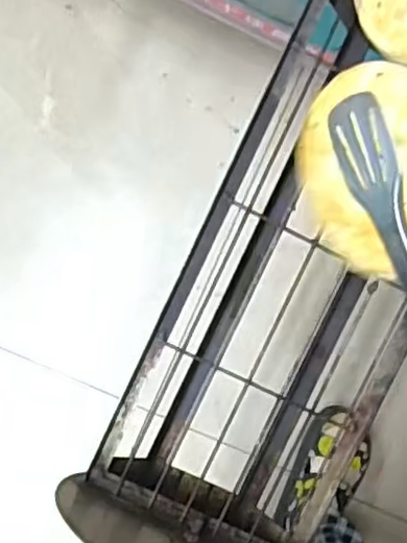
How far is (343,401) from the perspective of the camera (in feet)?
3.78

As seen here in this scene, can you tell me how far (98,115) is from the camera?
1.19 meters

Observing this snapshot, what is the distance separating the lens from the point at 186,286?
0.49 m

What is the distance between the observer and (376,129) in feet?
1.31

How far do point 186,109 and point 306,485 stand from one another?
622 mm

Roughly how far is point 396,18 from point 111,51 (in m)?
0.79

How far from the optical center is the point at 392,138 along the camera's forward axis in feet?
1.29

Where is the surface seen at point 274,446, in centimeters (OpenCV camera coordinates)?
(5.6, 13.8, 55.4)

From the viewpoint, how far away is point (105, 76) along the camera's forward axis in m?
1.19

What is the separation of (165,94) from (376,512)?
755 mm

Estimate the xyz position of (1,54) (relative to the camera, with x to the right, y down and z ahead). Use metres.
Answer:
(-0.297, -0.317, 1.173)

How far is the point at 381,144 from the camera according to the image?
40.1 cm

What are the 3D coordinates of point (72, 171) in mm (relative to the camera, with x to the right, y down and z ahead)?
(-202, -151, 1190)

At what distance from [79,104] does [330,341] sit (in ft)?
2.50

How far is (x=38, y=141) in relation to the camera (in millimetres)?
1181

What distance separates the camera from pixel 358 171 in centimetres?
42.1
